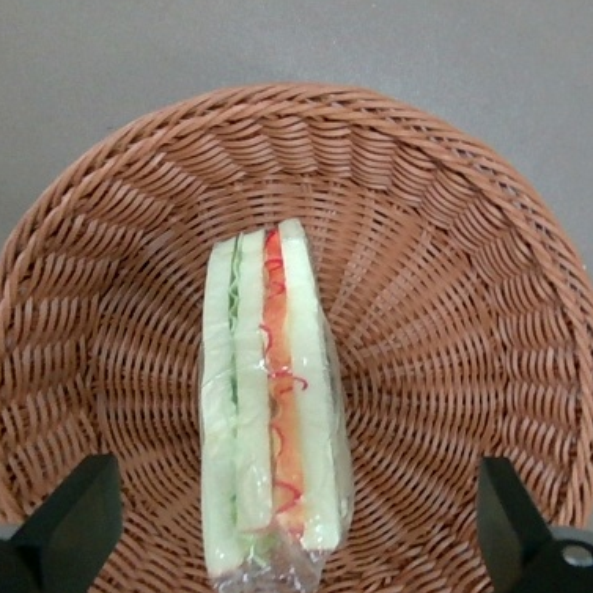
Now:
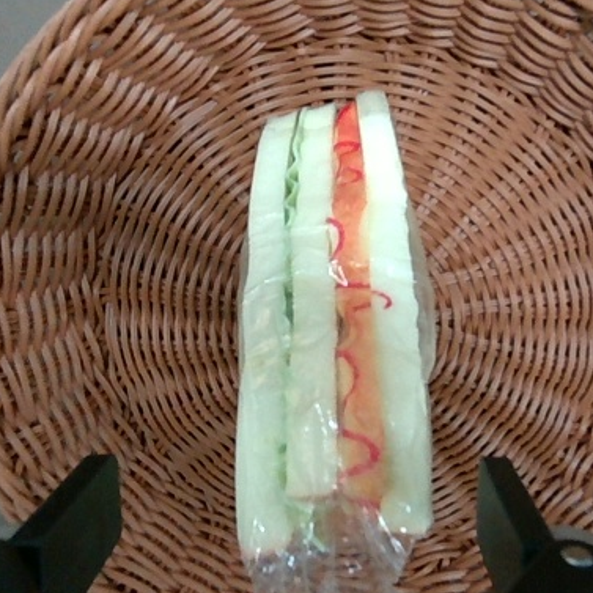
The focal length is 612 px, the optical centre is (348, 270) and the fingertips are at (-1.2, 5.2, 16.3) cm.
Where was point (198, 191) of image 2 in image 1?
[165, 299]
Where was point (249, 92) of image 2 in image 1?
[198, 221]
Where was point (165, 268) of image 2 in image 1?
[143, 361]
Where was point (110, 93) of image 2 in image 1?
[92, 235]
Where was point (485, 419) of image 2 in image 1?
[406, 459]
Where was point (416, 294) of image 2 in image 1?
[325, 378]
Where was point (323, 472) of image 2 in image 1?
[259, 512]
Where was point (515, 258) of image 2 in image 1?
[413, 333]
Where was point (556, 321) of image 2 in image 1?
[452, 378]
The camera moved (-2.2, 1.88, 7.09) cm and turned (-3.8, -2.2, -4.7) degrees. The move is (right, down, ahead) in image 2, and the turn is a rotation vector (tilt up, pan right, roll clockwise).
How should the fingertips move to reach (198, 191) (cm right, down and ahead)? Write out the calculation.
Match in image 1: (165, 299)
Lens distortion: small
Without the rotation = (165, 299) rotated by (3.8, 2.2, 4.7) degrees = (190, 244)
Parallax in y = 244 − 191 = 53 px
Pixels from centre = 244 − 270 = -26 px
Depth = (focal length × move down − pixels from centre × move ahead) ÷ parallax = (612 × 1.88 − (-26) × 7.09) ÷ 53 = (1150.56 − (-184.34)) ÷ 53 = 1334.9 ÷ 53 = 25.2 cm
Right of the camera = (x − centre x) × depth ÷ focal length = (198 − 348) × 25.2 ÷ 612 = -6.2 cm
Down from the camera = (y − centre y) × depth ÷ focal length = (191 − 270) × 25.2 ÷ 612 = -3.3 cm
Offset = (right, down, depth) − fingertips = (-6.2, -3.3, 25.2) − (-1.2, 5.2, 16.3) = (-5.0, -8.5, 8.9) cm
Between the fingers? no
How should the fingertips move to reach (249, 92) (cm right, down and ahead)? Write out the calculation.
Match in image 1: (198, 221)
Lens distortion: small
Without the rotation = (198, 221) rotated by (3.8, 2.2, 4.7) degrees = (228, 169)
Parallax in y = 169 − 92 = 77 px
Pixels from centre = 169 − 270 = -101 px
Depth = (focal length × move down − pixels from centre × move ahead) ÷ parallax = (612 × 1.88 − (-101) × 7.09) ÷ 77 = (1150.56 − (-716.09)) ÷ 77 = 1866.65 ÷ 77 = 24.2 cm
Right of the camera = (x − centre x) × depth ÷ focal length = (249 − 348) × 24.2 ÷ 612 = -3.9 cm
Down from the camera = (y − centre y) × depth ÷ focal length = (92 − 270) × 24.2 ÷ 612 = -7.0 cm
Offset = (right, down, depth) − fingertips = (-3.9, -7.0, 24.2) − (-1.2, 5.2, 16.3) = (-2.7, -12.2, 7.9) cm
Between the fingers? no
